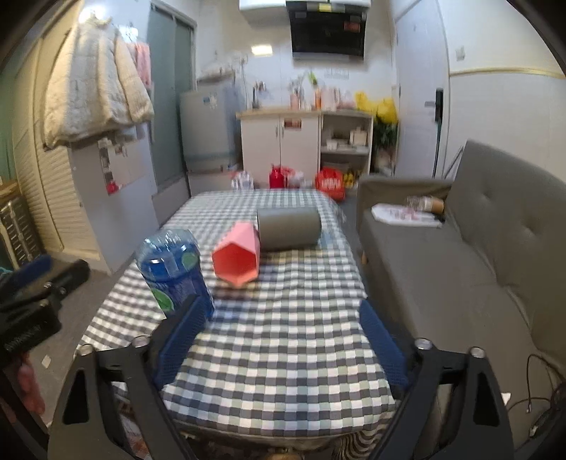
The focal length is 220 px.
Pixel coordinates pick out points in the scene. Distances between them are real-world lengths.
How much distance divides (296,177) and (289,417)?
5.627ft

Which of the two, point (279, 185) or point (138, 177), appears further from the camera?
point (279, 185)

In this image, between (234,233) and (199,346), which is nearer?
(199,346)

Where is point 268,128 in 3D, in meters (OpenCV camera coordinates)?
(-0.127, -0.977, 1.776)

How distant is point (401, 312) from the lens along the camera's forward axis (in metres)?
0.529

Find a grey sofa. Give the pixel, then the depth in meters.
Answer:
(460, 248), 0.705 meters

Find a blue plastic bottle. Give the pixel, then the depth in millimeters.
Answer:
(173, 267), 191 millimeters

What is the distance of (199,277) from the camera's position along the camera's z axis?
21.7cm

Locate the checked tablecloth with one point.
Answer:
[283,339]

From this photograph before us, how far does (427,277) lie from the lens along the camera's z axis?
586 mm

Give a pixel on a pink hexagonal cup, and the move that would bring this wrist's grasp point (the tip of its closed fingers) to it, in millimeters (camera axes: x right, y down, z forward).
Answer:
(236, 255), offset (-64, -13, 161)

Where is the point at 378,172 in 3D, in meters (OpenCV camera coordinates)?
(1.015, -0.691, 2.085)

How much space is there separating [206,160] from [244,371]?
6.658ft

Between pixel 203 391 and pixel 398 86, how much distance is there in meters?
2.525

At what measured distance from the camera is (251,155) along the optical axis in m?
1.913

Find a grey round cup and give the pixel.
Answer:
(288, 227)

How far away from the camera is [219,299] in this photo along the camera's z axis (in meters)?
0.281

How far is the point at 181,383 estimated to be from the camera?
0.563 feet

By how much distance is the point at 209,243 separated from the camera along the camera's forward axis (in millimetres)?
400

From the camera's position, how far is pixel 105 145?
898 millimetres

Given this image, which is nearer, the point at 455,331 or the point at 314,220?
the point at 314,220

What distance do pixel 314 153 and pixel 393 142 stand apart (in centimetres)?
85.4
